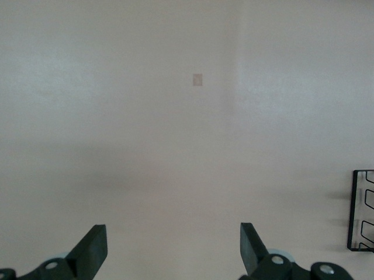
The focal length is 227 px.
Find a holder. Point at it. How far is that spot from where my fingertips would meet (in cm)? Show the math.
Where the fingertips would meet: at (174, 228), depth: about 16.4 cm
Holder: at (362, 210), depth: about 61.0 cm
Ahead = object depth - fingertip depth = 61.0 - 16.4 = 44.6 cm
Right of the fingertips: about 48.3 cm
Down from the fingertips: about 12.4 cm
Total distance = sqrt(ahead^2 + right^2 + down^2) = sqrt(44.6^2 + 48.3^2 + 12.4^2) = 66.9 cm
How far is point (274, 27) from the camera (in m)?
0.553
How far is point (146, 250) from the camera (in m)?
0.617
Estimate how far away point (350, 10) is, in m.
0.550
